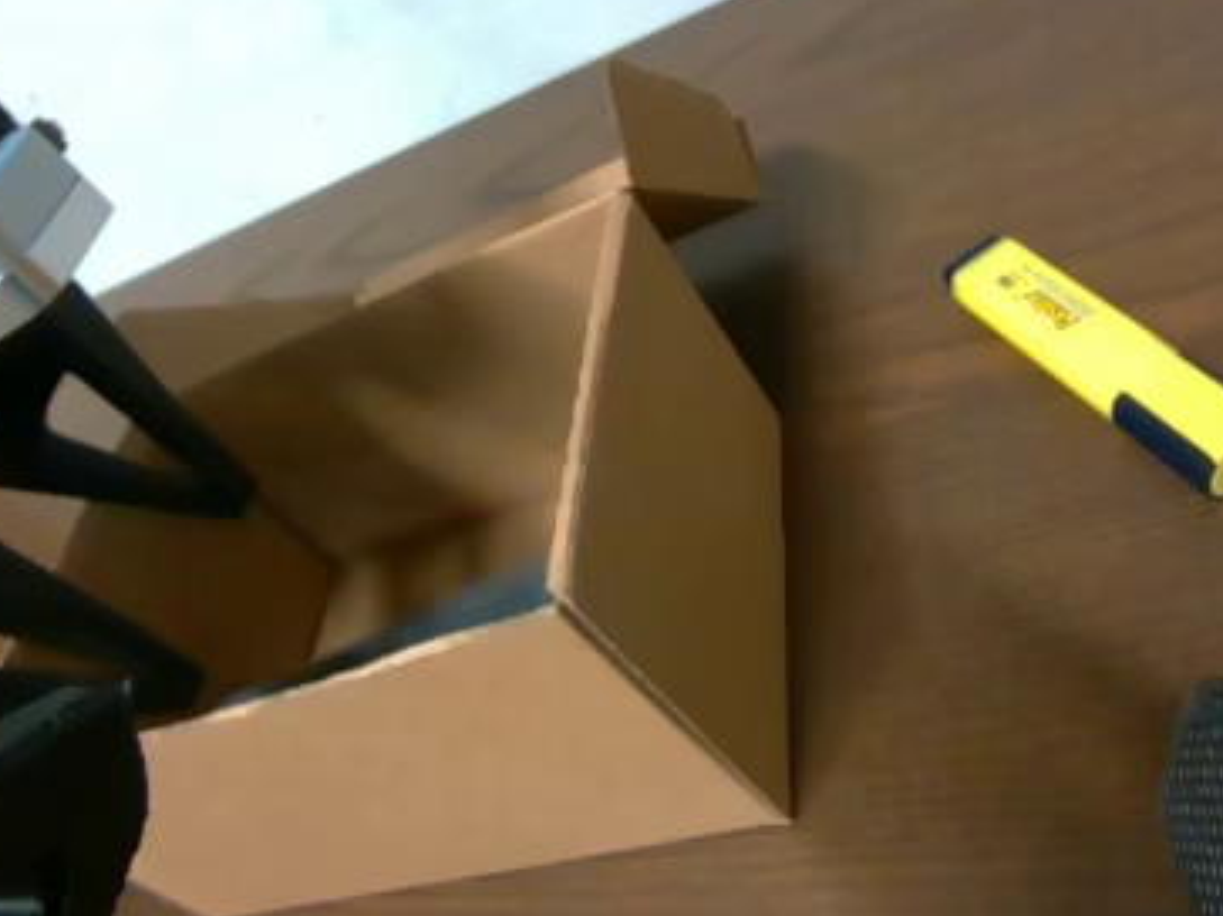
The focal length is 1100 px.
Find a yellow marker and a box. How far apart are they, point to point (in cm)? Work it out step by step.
Yellow marker: pixel (1201, 426), depth ≈ 25.2 cm
Box: pixel (496, 419), depth ≈ 36.0 cm
Offset across the image ≈ 17.7 cm
Depth offset = 36.0 - 25.2 = 10.8 cm
Straight-line distance = √(offset across the image² + depth offset²) = √(17.7² + 10.8²) = 20.7 cm
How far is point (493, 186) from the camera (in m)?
0.594
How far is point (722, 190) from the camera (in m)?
0.365
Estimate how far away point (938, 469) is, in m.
0.304
